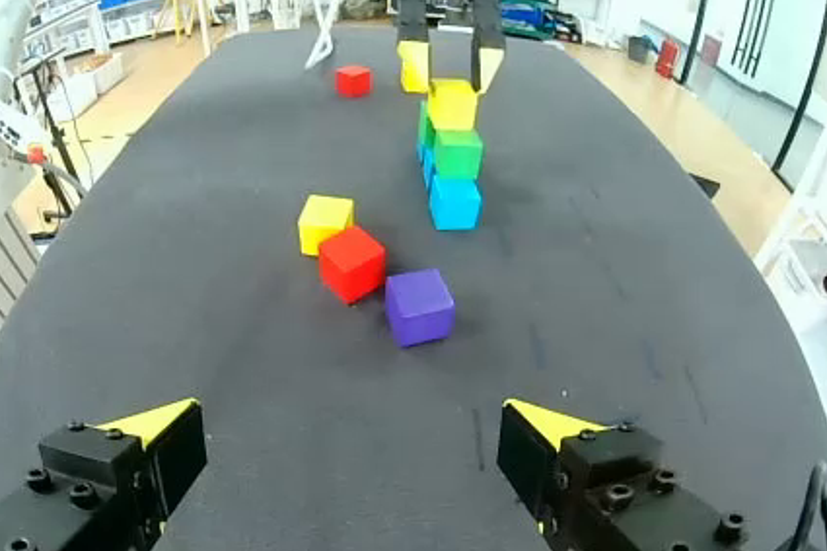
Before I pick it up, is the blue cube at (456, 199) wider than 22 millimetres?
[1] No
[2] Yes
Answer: 2
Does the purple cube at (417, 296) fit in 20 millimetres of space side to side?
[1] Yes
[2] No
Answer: 2
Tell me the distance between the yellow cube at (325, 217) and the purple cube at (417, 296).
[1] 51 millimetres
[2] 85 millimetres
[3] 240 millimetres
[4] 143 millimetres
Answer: 2
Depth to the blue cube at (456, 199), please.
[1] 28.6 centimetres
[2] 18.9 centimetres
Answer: 1
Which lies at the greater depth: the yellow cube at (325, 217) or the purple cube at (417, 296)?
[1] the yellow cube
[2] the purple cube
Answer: 1
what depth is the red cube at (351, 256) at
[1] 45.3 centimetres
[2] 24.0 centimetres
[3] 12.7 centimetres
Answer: 2
